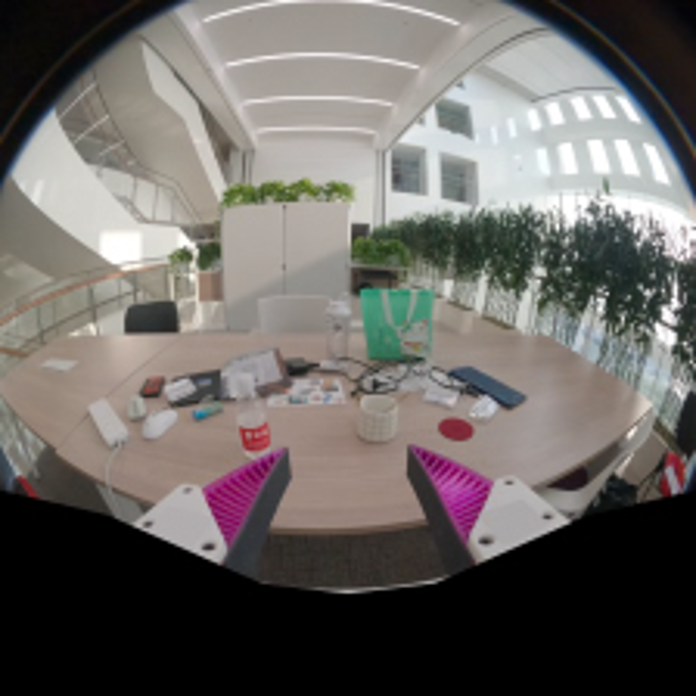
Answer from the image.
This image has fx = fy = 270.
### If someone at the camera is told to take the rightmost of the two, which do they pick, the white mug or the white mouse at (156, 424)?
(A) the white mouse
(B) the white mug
B

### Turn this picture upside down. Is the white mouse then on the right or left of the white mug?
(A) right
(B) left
A

